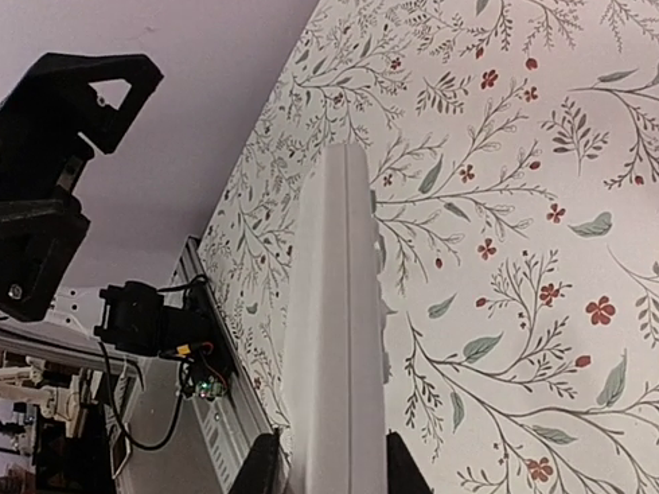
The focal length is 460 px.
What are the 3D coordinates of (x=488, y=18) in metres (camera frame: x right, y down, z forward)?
(0.136, -0.191, 0.339)

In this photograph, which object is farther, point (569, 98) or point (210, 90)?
point (210, 90)

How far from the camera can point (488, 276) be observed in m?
0.291

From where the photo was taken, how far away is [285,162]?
1.835 ft

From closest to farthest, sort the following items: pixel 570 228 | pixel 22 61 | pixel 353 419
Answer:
pixel 353 419, pixel 570 228, pixel 22 61

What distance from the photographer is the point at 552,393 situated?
0.234m

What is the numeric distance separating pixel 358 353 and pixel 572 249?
212 mm

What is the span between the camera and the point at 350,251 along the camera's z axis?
0.338 feet

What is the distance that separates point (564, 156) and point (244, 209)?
449mm

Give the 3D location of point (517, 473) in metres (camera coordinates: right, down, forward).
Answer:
(0.110, 0.135, 0.235)

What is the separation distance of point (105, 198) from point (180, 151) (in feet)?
0.480

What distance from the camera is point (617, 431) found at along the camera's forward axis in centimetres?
19.6

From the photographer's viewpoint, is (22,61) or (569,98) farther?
(22,61)

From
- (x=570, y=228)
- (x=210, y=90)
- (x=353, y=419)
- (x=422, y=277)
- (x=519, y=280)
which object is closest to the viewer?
(x=353, y=419)

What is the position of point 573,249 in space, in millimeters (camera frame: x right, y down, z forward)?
(144, 3, 246)

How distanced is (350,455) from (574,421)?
20.7cm

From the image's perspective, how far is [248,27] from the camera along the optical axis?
642mm

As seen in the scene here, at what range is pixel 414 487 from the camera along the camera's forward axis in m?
0.072

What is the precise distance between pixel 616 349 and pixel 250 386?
1.262 feet

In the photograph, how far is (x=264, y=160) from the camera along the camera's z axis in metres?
0.610

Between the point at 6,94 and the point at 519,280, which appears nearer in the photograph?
the point at 519,280

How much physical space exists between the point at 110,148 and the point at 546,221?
0.260 m

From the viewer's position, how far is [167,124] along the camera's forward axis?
666 mm
